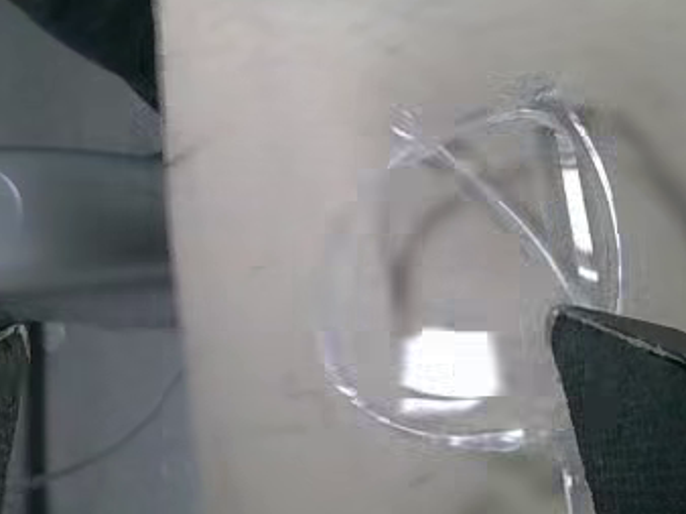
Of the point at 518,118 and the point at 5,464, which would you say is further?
the point at 518,118

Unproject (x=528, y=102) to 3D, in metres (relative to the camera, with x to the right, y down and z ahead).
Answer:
(0.032, -0.027, 0.152)

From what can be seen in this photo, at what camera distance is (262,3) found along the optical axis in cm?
18.3

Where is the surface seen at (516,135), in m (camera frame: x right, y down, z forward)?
(0.030, -0.021, 0.151)

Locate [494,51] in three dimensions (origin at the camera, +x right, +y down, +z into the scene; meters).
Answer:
(0.027, -0.037, 0.157)

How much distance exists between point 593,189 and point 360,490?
64 millimetres

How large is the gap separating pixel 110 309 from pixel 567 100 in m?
0.330

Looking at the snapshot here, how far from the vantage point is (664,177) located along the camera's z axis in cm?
13.9

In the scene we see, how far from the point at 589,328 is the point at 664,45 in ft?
0.220

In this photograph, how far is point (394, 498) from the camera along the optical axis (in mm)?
141

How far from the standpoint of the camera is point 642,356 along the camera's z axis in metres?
0.088

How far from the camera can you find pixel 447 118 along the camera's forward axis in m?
0.157

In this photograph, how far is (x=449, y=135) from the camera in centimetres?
15.6

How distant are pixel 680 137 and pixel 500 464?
0.060 metres

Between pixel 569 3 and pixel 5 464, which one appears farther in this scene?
pixel 569 3

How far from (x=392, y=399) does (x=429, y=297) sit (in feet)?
0.063

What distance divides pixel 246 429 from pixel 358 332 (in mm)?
29

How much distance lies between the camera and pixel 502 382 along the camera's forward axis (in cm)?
13.9

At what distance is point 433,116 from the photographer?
0.159 metres

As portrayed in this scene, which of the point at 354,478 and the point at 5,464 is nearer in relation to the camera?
the point at 5,464

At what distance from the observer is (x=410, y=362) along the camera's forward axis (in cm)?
14.6
